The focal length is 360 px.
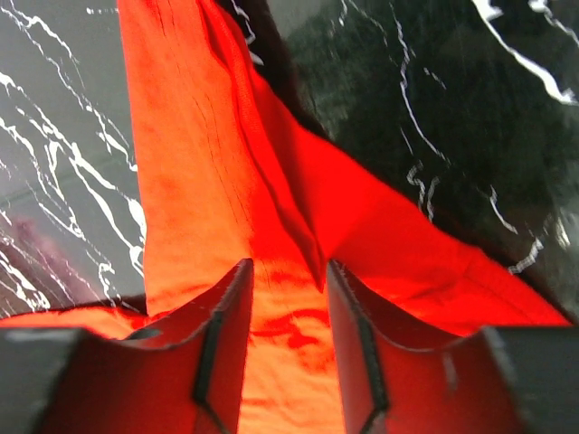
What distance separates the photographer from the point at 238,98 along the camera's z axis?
0.411ft

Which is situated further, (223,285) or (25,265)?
(25,265)

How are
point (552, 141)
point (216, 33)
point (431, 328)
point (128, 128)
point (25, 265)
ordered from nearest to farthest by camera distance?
point (431, 328)
point (552, 141)
point (216, 33)
point (128, 128)
point (25, 265)

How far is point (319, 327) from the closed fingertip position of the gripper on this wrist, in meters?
0.046

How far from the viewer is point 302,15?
0.355 ft

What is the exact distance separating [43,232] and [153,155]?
0.160 meters

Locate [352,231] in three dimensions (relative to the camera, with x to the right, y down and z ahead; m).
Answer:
(0.023, 0.004, 0.138)

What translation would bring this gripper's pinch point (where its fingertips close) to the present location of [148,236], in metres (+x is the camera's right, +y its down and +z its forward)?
(-0.076, -0.011, 0.041)

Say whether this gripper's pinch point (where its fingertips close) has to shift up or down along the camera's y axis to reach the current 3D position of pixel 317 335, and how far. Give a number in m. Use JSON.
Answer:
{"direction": "down", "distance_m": 0.039}

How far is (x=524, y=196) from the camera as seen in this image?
0.107 m

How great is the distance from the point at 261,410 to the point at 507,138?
0.744 ft

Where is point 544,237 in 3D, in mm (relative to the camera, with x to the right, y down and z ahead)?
(79, 5, 110)

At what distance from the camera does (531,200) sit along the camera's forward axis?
0.106 m

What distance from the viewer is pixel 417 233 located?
128 millimetres

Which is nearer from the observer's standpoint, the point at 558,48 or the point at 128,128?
the point at 558,48

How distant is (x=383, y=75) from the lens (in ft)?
0.350

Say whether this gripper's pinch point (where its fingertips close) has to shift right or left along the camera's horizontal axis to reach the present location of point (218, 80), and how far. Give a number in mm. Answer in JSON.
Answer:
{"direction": "left", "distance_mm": 25}

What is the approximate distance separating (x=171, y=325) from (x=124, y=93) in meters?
0.120

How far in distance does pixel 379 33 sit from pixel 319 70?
21 millimetres

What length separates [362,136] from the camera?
119 mm

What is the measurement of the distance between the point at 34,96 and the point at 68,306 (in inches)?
7.97

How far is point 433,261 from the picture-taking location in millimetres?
131

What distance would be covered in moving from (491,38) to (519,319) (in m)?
0.095

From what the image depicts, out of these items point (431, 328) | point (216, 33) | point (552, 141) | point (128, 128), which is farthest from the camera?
point (128, 128)

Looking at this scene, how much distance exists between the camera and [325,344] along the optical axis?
0.181 m

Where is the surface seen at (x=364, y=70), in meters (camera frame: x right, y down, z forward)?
(0.022, -0.046, 0.108)

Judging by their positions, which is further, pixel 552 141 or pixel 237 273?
pixel 237 273
